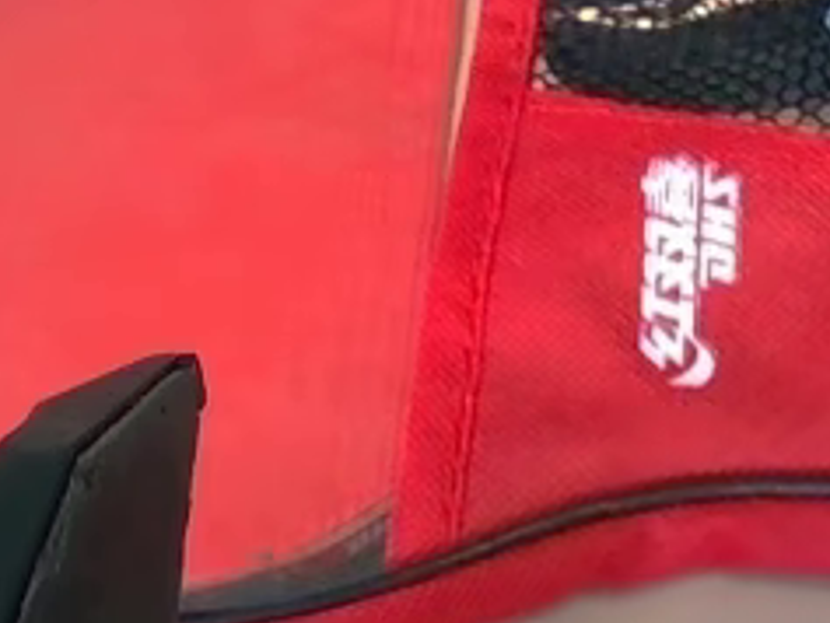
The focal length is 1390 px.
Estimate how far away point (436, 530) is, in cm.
20.7
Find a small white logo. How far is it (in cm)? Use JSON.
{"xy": [695, 204], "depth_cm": 22.8}
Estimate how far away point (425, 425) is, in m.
0.216
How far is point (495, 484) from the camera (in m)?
0.210
